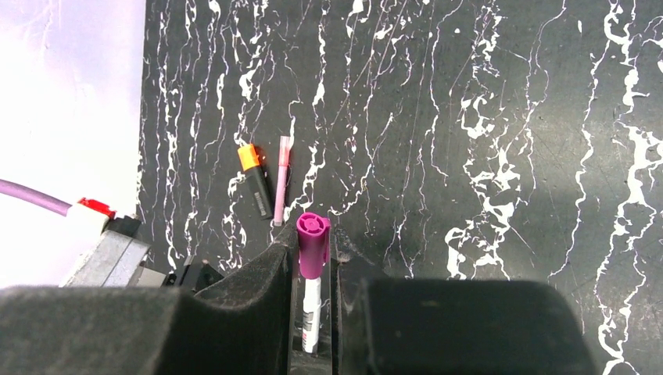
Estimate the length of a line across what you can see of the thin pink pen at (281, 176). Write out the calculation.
True size ~ 12.0 cm
Edge pixels: (278, 225), (285, 136)
Size in the image = sqrt((285 - 278)**2 + (225 - 136)**2) = 89 px
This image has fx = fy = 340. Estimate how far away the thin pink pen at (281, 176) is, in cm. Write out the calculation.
Distance = focal length * true size / size in the image = 340 * 12.0 / 89 = 45.8 cm
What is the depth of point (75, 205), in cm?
18.2
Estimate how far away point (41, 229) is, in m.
0.551
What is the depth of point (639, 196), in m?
0.275
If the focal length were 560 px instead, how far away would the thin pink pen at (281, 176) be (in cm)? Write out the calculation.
Distance = focal length * true size / size in the image = 560 * 12.0 / 89 = 75.5 cm
